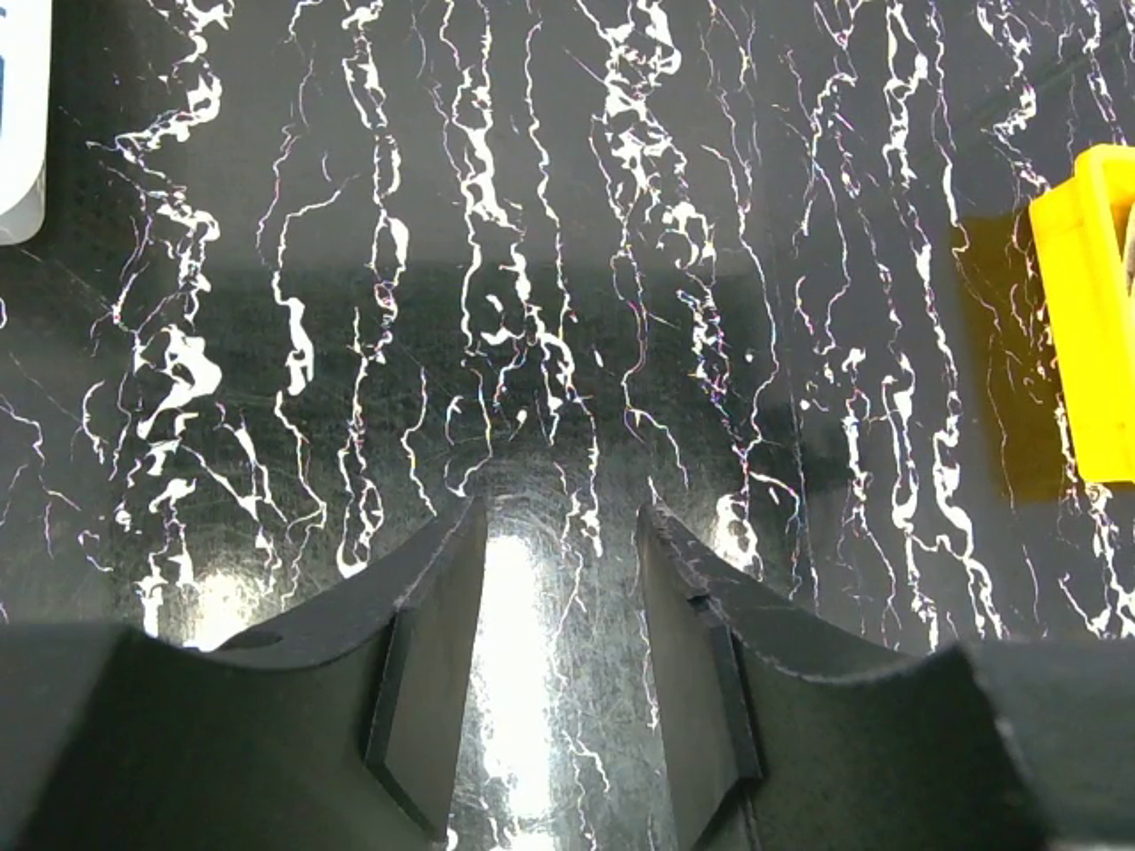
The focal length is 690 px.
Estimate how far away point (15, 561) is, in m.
0.32
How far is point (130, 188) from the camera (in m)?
0.35
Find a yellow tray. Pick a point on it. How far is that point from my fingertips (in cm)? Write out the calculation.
Where the fingertips would meet: at (561, 522), depth ≈ 14.9 cm
Yellow tray: at (1077, 217), depth ≈ 49.0 cm
Ahead = object depth − fingertip depth = 49.0 − 14.9 = 34.1 cm
Right of the fingertips ≈ 36.6 cm
Down from the fingertips ≈ -17.3 cm
Distance = √(ahead² + right² + down²) = √(34.1² + 36.6² + (-17.3)²) = 52.9 cm
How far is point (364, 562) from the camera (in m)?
0.36
